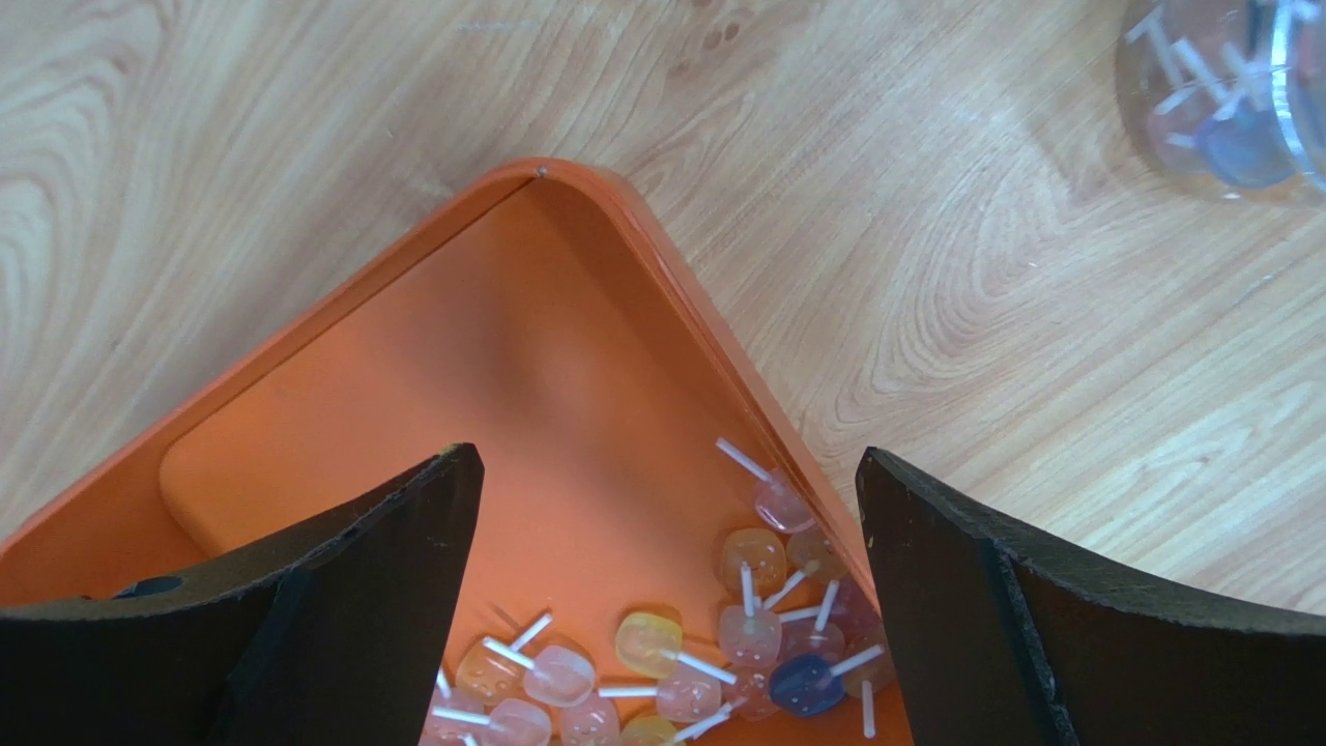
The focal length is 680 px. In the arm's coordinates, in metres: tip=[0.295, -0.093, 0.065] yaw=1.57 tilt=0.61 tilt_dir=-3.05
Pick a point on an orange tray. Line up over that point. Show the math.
Orange tray: at (522, 338)
Where the gripper would land: (683, 394)
Offset right in the picture ≈ -0.047 m
Offset up in the picture ≈ 0.017 m
Picture right, in the arm's axes = (cos(yaw), sin(yaw)) = (cos(1.57), sin(1.57)) = (0.001, 1.000)
Picture up, in the arm's axes = (-sin(yaw), cos(yaw)) = (-1.000, 0.001)
Move = offset right · picture right + offset up · picture up = -0.047 · (0.001, 1.000) + 0.017 · (-1.000, 0.001) = (-0.017, -0.047) m
Target = tip + move = (0.295, -0.093) + (-0.017, -0.047) = (0.278, -0.140) m
Distance to move = √((-0.017)² + (-0.047)²) = 0.050 m
Lined up before moving (within 0.02 m)? 0.050 ≥ 0.02, so no
